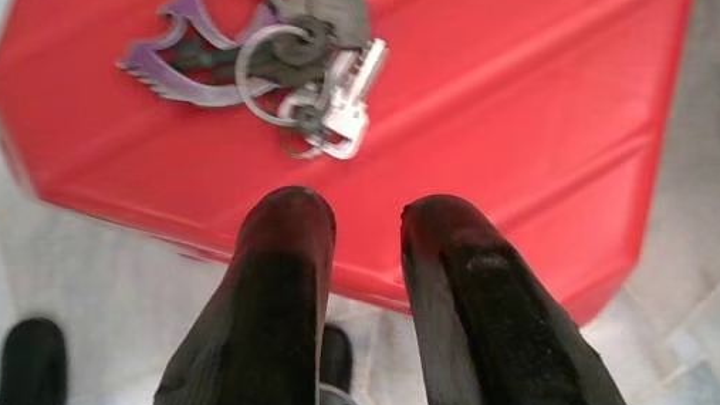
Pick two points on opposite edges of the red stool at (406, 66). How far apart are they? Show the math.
True span ~ 25.8 cm
Edge pixels: (1, 39), (672, 85)
Span in the image = sqrt((672 - 1)**2 + (85 - 39)**2) = 673 px
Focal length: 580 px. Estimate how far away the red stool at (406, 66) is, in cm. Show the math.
Depth = focal length * true span / span in the image = 580 * 25.8 / 673 = 22.2 cm
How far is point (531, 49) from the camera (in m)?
0.22
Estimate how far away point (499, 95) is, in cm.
21.4
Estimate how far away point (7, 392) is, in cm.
61.4
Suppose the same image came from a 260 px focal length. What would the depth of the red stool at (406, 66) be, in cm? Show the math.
Depth = focal length * true span / span in the image = 260 * 25.8 / 673 = 10.0 cm
